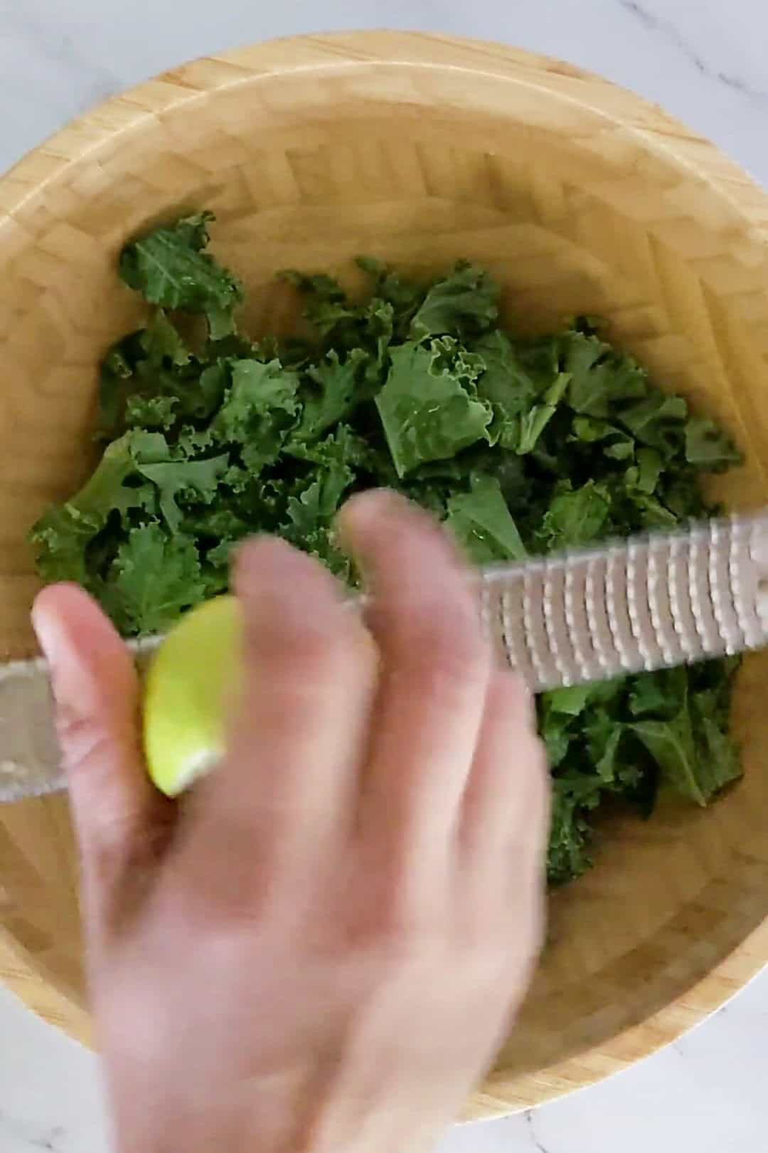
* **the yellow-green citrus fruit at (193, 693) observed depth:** 20.0 inches.
